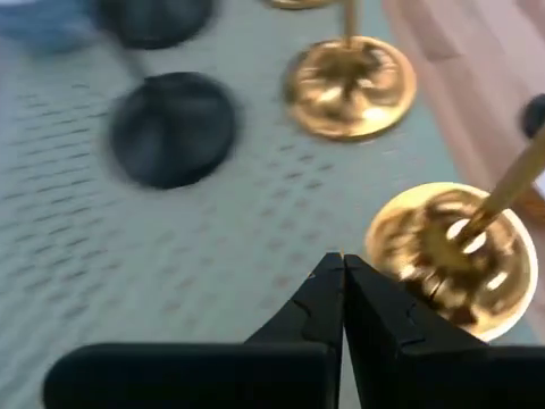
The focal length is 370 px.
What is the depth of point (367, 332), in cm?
7.6
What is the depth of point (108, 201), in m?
0.174
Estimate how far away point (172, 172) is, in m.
0.171
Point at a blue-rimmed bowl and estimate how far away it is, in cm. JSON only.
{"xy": [49, 24], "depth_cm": 19.5}
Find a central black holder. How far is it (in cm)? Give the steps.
Location: (152, 23)
Opposite edges: (111, 24), (204, 24)
Size in the image = 204 − 111 = 93 px
Actual size ≈ 5.5 cm
Distance from the camera = focal length × actual size ÷ size in the image = 370 × 5.5 ÷ 93 = 21.9 cm
